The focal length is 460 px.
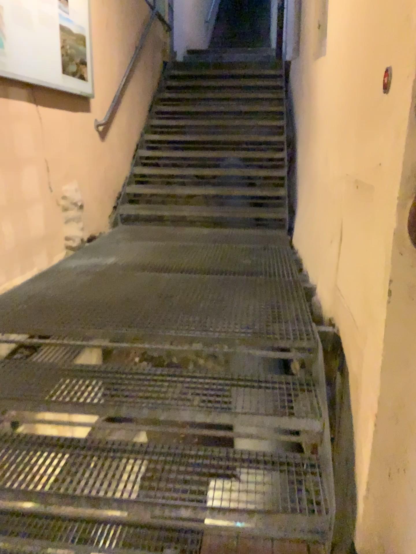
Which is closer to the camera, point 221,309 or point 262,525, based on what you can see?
point 262,525

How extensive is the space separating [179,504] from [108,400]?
479mm

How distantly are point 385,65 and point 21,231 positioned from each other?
2175 millimetres

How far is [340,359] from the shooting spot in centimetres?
196

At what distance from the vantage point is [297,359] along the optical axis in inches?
80.2

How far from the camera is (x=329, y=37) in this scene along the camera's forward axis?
9.04ft

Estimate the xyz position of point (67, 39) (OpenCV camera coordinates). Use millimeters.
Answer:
(-974, -1617, 3227)

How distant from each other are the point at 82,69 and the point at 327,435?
121 inches

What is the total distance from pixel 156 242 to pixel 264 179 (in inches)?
57.9

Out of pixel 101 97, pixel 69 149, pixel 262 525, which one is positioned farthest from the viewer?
pixel 101 97

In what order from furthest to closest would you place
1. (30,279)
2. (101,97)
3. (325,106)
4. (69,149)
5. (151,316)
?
(101,97) → (69,149) → (325,106) → (30,279) → (151,316)

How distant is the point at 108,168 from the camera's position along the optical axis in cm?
439

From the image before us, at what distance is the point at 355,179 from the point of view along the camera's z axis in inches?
68.1

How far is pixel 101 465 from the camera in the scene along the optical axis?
66.5 inches

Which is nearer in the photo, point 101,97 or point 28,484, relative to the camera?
point 28,484

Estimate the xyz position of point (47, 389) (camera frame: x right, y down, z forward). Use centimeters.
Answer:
(-64, 48, 187)

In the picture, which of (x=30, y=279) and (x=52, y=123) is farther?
(x=52, y=123)

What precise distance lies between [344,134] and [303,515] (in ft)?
4.95

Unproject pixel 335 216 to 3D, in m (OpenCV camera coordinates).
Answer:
(0.60, -0.25, 2.17)

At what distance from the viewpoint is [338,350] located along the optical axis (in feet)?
6.53

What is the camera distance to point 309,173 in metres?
3.59

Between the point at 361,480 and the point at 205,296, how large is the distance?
124 centimetres

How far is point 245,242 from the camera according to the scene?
12.6 ft
